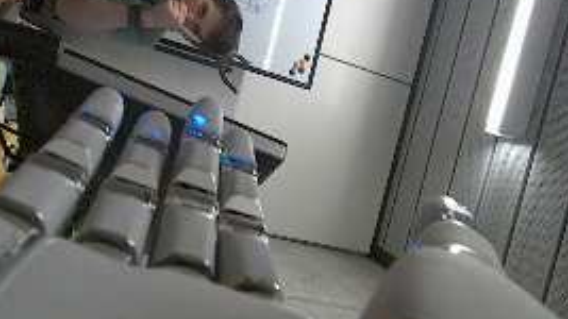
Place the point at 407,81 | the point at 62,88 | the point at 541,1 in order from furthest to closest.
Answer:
the point at 407,81 → the point at 541,1 → the point at 62,88

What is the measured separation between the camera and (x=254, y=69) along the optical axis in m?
1.945

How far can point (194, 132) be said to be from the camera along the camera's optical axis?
14.8 centimetres

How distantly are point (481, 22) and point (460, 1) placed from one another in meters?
0.206

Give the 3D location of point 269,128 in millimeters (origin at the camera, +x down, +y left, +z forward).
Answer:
(-135, 72, 2217)

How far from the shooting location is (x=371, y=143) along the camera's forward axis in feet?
7.768

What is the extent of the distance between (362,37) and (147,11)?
1.157 meters

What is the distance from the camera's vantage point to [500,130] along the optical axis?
1.719 metres

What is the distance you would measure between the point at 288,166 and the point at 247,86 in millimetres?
406

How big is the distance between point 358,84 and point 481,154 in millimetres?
677

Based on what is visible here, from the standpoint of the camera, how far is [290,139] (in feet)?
7.387

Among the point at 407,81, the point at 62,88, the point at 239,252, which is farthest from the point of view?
the point at 407,81

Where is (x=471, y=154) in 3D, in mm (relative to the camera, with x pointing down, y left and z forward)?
(-21, -765, 1941)

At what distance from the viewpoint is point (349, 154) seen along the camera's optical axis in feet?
7.687

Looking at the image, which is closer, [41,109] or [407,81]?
[41,109]

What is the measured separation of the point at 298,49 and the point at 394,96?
635 mm

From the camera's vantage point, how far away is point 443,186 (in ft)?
6.740

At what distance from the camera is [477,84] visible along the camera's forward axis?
1.993 metres

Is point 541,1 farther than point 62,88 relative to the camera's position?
Yes

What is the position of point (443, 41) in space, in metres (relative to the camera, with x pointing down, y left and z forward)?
(-0.518, -0.754, 2.243)

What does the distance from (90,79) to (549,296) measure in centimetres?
152.3

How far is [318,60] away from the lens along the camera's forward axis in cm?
202.1
